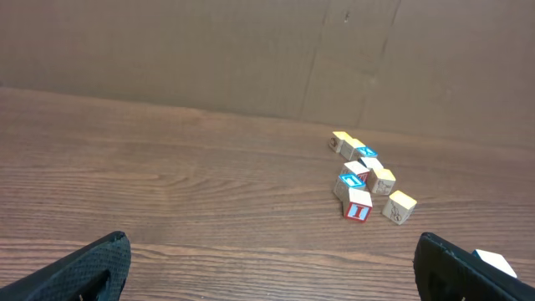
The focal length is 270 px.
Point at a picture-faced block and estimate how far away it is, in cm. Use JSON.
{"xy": [357, 206], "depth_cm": 35.5}
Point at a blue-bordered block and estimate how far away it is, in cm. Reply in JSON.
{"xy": [366, 151], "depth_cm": 48.3}
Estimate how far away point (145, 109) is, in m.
0.561
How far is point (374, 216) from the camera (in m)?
0.381
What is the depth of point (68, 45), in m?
0.524
